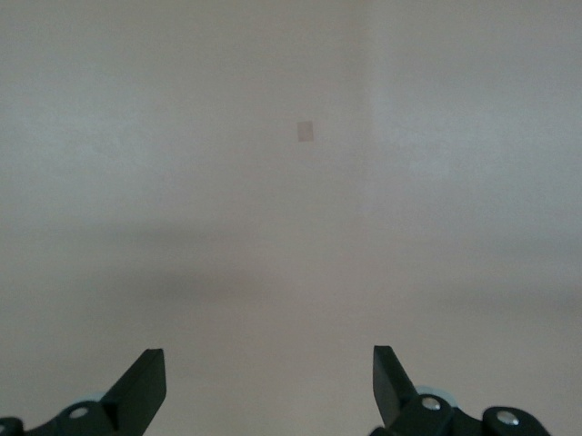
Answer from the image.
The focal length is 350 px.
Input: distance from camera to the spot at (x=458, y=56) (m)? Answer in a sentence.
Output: Its depth is about 0.526 metres.
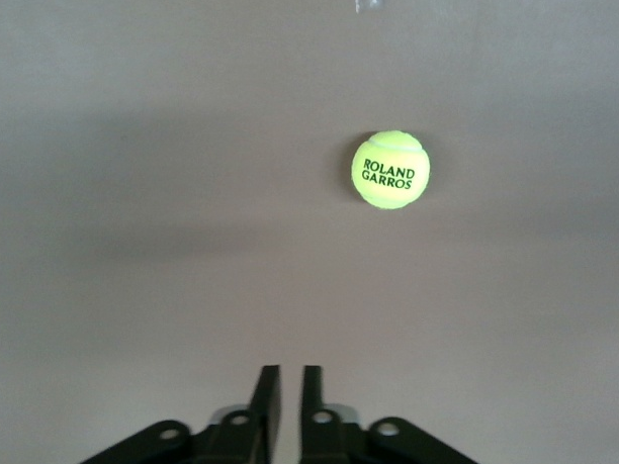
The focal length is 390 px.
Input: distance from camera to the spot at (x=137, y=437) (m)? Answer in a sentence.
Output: Its depth is about 0.109 metres.
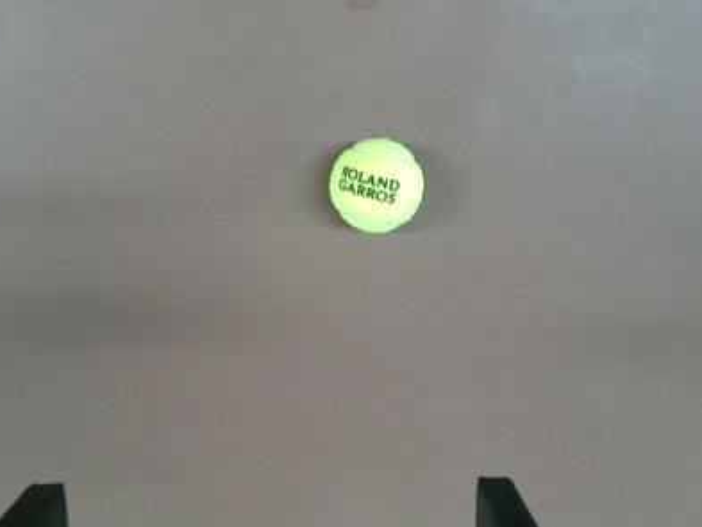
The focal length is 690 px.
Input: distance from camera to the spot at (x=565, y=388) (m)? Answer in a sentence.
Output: Its depth is about 0.590 metres.
